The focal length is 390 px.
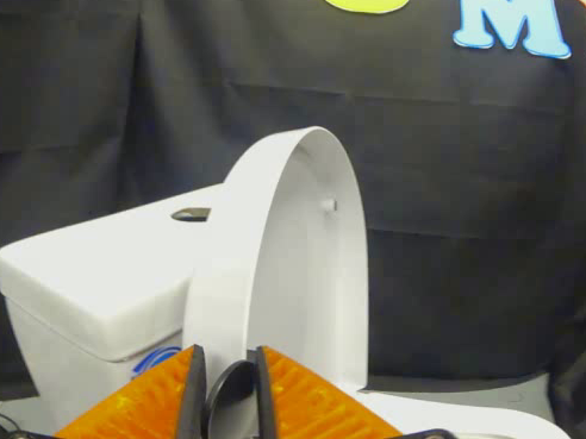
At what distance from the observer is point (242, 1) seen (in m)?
0.951

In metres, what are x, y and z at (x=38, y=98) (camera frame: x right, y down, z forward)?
(-0.604, -0.327, 0.747)

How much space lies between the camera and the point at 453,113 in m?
0.939

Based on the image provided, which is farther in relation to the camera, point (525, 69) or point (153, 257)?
point (525, 69)

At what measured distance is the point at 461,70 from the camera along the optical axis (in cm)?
91.3

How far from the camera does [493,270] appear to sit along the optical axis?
1.004 meters

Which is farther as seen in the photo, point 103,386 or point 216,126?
point 216,126

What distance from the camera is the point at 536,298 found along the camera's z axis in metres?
1.000

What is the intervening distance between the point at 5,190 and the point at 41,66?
0.362 meters

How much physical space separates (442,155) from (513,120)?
0.245 metres

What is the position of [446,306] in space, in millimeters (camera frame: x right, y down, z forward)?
(446, 292, 1049)

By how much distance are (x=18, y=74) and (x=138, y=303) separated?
859mm

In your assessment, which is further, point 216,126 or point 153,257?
point 216,126

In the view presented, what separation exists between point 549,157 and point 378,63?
57.1 cm

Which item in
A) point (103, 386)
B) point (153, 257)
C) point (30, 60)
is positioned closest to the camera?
point (103, 386)

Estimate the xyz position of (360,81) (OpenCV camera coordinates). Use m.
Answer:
(0.186, -0.410, 0.958)

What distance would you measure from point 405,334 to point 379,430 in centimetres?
109.7

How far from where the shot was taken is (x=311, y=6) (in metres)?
0.933

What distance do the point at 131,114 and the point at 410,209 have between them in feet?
2.779

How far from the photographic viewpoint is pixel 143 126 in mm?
1038

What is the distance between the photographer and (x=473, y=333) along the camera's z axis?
105.7 centimetres

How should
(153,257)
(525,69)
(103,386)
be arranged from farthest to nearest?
1. (525,69)
2. (153,257)
3. (103,386)

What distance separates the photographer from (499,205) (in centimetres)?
96.5
